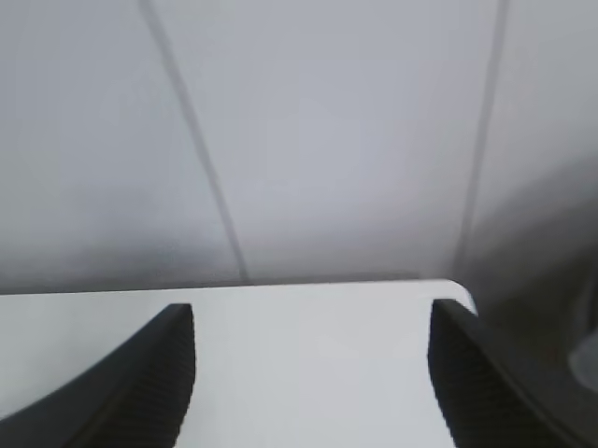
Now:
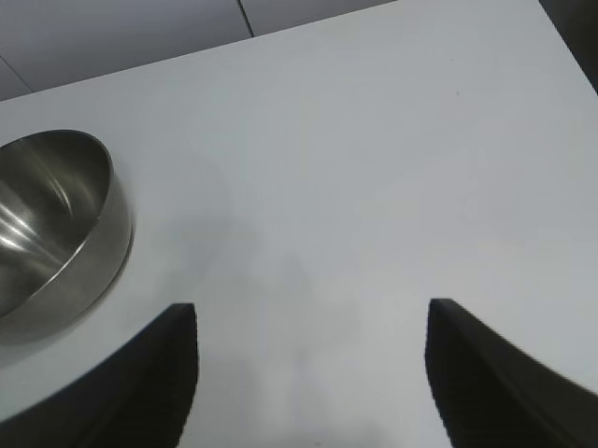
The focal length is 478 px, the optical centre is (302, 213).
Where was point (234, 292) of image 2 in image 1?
out of view
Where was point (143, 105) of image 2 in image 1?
hidden
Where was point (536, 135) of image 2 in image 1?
out of view
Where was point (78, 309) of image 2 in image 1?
out of view
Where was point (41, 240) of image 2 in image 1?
out of view
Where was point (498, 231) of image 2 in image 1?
out of view
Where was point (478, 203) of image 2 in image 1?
out of view
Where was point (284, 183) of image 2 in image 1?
out of view
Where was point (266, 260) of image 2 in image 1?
out of view
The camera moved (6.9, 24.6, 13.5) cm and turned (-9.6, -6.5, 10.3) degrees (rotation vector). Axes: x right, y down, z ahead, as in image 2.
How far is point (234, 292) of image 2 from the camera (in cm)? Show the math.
Match in image 1: out of view, so can't triangulate
Estimated depth ≈ 31.7 cm
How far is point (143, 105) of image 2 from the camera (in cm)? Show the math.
Match in image 1: hidden, so can't triangulate
Estimated depth ≈ 47.5 cm
